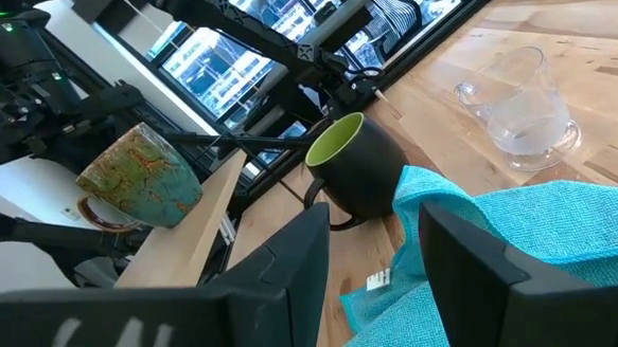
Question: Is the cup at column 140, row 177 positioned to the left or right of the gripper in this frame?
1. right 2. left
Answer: 2.

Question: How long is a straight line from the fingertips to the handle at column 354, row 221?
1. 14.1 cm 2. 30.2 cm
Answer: 2.

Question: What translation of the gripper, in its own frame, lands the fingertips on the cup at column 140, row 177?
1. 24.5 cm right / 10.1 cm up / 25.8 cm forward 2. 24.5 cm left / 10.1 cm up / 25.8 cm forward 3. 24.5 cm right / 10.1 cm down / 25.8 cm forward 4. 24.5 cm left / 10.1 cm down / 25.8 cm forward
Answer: 4.

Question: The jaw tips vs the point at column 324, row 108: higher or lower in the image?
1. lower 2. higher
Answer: 1.

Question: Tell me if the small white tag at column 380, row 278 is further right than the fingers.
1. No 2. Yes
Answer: 2.

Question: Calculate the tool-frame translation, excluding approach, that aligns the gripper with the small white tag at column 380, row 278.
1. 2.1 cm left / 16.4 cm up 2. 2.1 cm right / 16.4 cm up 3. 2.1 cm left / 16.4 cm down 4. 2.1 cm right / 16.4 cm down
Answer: 4.

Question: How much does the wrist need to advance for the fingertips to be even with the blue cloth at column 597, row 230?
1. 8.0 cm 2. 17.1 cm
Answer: 1.

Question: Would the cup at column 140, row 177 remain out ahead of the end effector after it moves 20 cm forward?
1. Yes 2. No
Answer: 1.

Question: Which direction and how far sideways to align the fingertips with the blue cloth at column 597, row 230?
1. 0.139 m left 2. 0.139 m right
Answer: 2.

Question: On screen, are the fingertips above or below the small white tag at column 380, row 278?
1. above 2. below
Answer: 1.

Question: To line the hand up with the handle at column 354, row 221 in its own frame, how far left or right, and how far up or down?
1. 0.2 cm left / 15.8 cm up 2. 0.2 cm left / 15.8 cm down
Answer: 2.

